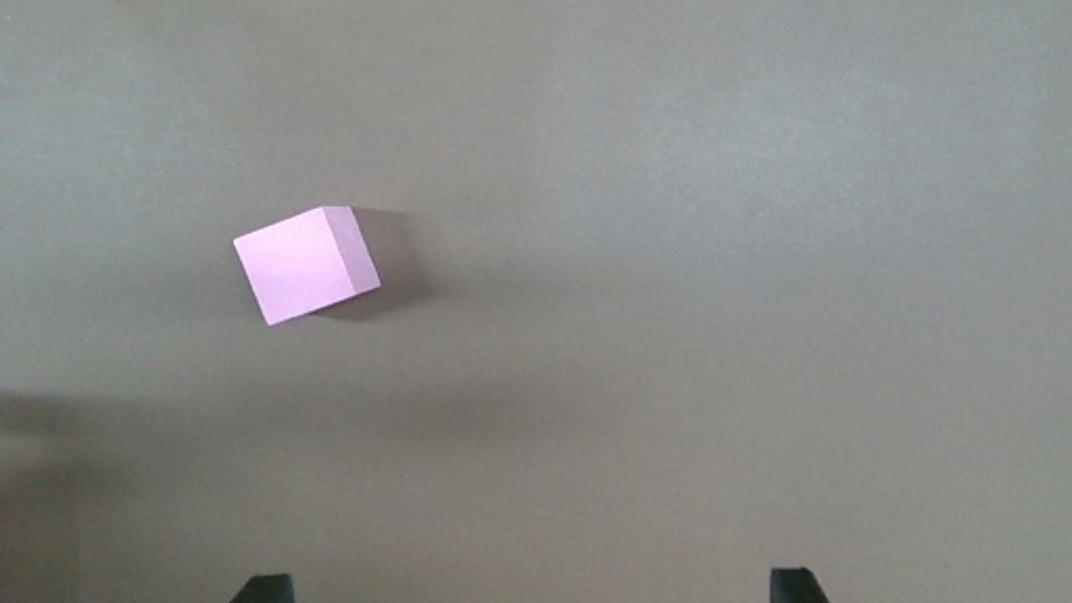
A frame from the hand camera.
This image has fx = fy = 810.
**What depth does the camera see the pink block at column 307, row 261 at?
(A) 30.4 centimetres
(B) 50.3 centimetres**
(B)

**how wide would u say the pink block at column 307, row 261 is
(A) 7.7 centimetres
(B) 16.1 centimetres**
(A)

